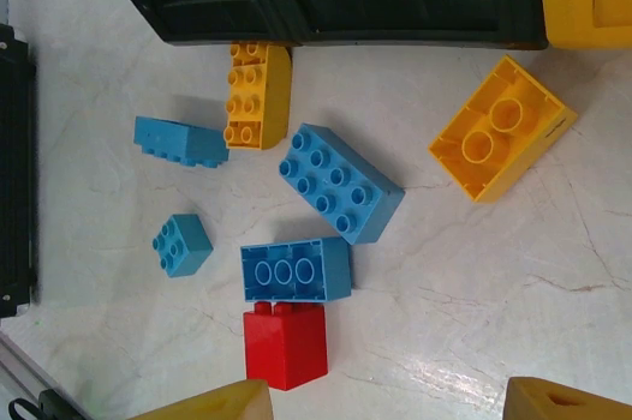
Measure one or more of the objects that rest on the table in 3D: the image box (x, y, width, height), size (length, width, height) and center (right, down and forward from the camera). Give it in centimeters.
yellow toy brick: [429, 55, 148, 148]; [4.7, 3.4, 2.4]; [7.4, -3.0, 18.1] cm
blue toy brick: [279, 124, 126, 121]; [6.4, 3.3, 2.4]; [1.3, -1.4, 23.9] cm
blue toy brick: [242, 238, 110, 64]; [6.6, 3.2, 2.4]; [-1.0, 3.3, 26.1] cm

